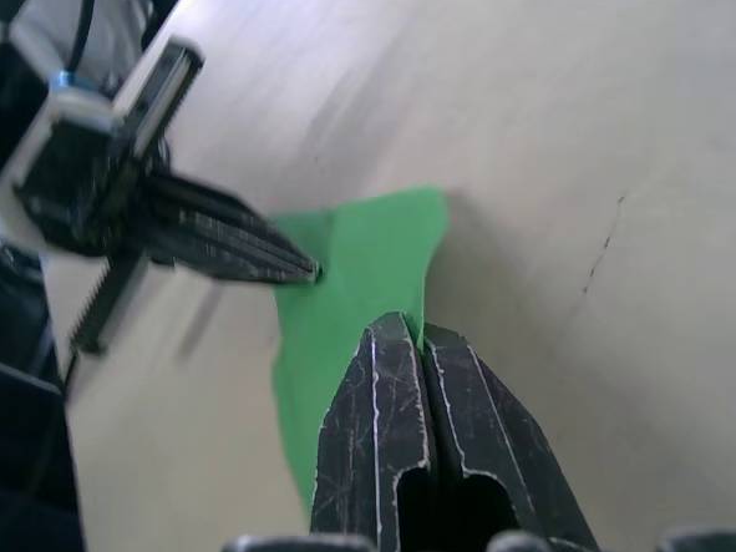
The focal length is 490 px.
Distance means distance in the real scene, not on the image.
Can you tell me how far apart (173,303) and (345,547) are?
242 mm

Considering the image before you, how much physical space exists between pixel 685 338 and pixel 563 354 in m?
0.025

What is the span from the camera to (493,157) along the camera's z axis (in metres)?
0.148

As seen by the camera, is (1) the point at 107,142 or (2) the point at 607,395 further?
(1) the point at 107,142

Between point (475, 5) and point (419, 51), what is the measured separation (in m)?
0.027

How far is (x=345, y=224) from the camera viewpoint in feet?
0.587

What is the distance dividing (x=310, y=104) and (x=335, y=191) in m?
0.070

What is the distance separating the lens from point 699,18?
0.393ft

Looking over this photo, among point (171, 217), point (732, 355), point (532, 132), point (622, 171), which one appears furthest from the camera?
point (171, 217)

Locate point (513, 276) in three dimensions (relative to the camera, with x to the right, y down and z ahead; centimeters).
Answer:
(3.8, 0.0, 12.7)

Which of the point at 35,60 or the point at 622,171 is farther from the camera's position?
the point at 35,60

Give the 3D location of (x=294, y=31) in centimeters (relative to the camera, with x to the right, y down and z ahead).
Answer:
(-4.4, -14.7, 29.2)

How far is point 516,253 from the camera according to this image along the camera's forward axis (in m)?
0.130

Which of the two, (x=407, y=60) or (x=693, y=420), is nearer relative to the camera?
(x=693, y=420)

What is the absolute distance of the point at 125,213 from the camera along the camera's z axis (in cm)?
17.4

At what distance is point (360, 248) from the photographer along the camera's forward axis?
16.7 cm

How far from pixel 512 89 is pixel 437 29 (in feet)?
0.195

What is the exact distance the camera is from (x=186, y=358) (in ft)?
0.777

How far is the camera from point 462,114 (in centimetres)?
16.5

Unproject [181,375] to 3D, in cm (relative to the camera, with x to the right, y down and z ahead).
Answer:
(-8.9, 4.7, 23.4)

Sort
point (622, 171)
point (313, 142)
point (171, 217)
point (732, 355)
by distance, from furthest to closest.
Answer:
point (313, 142), point (171, 217), point (622, 171), point (732, 355)

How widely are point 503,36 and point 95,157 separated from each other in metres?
0.144

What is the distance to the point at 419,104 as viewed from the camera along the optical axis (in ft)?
0.601
